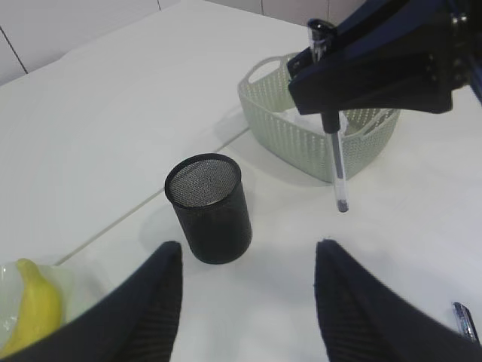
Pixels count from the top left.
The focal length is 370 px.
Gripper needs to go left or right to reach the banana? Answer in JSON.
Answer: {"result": "left"}
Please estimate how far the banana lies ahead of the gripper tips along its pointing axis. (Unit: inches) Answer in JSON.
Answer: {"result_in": 7.4}
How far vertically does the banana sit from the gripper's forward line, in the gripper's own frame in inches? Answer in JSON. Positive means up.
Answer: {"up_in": -7.1}
